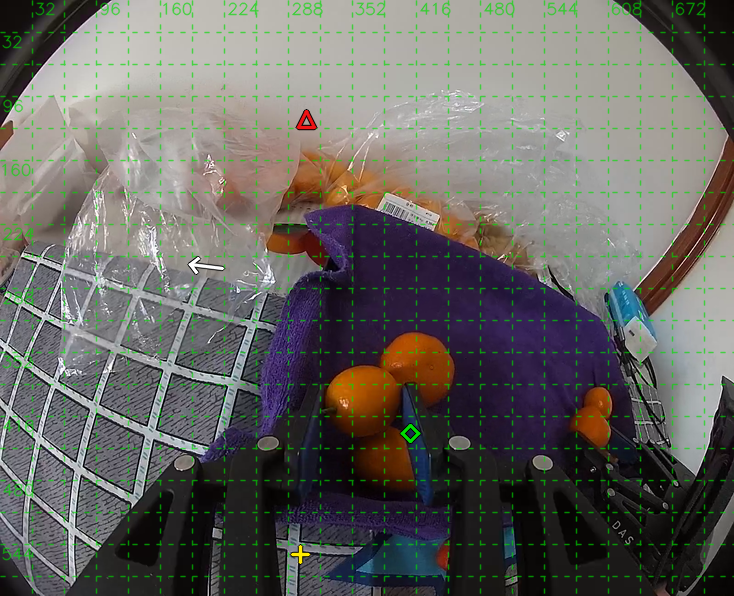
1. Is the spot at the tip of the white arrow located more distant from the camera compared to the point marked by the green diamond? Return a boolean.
True
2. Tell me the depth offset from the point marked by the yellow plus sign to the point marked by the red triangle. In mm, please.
162
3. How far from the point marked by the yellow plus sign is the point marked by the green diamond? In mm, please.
86
